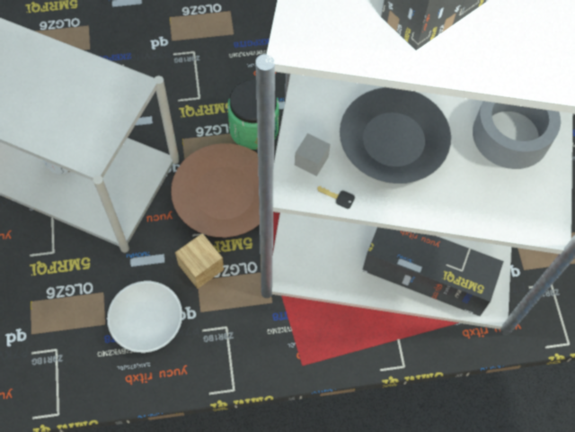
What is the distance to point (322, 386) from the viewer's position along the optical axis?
1348 millimetres

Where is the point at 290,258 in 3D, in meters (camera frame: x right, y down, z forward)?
(0.005, 0.072, 1.426)

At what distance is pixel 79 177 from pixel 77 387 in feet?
1.21

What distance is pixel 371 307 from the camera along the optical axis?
139.7 cm

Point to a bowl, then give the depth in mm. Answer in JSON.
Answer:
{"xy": [145, 316], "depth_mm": 1388}

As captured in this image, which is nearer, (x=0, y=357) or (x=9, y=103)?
(x=9, y=103)

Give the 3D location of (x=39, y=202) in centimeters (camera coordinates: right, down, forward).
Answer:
(-42.7, -2.2, 146.3)

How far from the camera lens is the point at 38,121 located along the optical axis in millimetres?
1253

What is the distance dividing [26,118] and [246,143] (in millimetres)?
403

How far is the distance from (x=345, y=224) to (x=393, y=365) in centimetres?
25.4

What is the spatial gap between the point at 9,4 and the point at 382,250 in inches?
35.10

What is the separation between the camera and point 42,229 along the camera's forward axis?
145.4 cm

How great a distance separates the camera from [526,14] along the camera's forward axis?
85.3cm

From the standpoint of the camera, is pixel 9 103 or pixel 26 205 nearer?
pixel 9 103

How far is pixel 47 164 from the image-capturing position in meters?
1.46

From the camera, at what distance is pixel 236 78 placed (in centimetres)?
159.4

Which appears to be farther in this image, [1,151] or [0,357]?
[1,151]

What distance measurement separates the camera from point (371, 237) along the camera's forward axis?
144.6 centimetres

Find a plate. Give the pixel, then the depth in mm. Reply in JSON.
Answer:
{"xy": [395, 135], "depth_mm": 1157}
